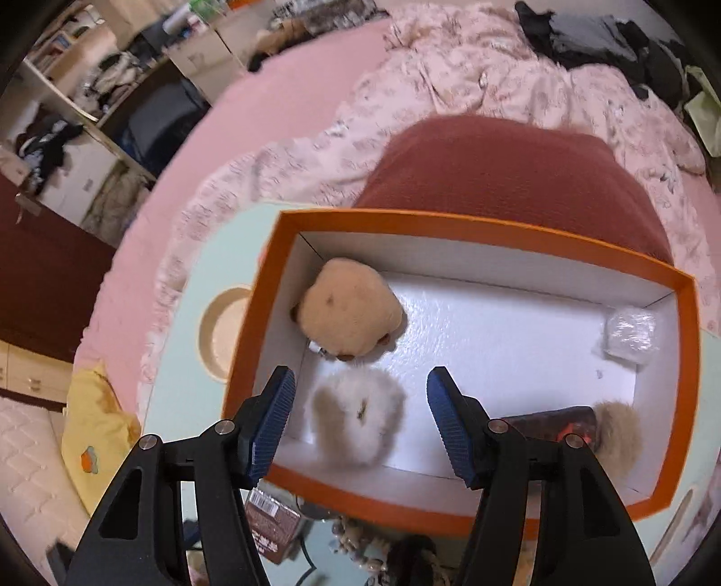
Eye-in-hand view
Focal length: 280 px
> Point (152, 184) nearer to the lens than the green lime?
I don't see any green lime in this image.
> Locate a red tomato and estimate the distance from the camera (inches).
I don't see any red tomato in this image.
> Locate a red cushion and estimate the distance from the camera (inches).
(496, 171), 6.5in
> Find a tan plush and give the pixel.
(352, 307)
